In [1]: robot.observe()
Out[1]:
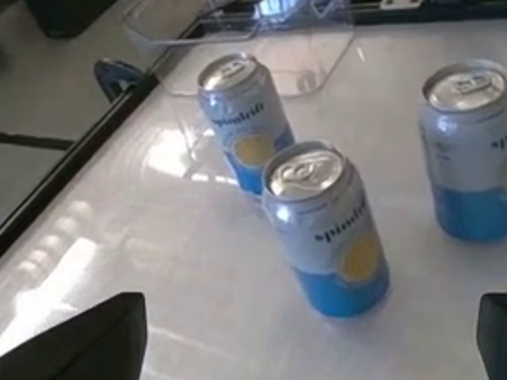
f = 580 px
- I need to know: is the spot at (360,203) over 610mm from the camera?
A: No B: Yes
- A
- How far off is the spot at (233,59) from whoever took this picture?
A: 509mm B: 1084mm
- A
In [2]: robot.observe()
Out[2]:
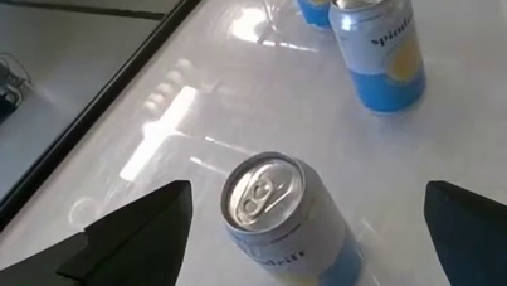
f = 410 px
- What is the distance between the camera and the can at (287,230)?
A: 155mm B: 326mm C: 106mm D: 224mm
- D
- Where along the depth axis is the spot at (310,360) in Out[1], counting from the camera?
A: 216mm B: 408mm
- B
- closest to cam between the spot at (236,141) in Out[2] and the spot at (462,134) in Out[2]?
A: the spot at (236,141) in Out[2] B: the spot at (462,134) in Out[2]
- B
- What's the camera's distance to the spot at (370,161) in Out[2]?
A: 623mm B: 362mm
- B
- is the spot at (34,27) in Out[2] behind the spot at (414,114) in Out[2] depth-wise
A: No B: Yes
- B
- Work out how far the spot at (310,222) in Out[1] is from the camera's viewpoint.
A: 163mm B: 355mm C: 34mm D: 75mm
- B
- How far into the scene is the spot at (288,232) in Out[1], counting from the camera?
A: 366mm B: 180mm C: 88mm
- A
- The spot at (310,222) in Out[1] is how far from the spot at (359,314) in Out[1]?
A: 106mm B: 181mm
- A
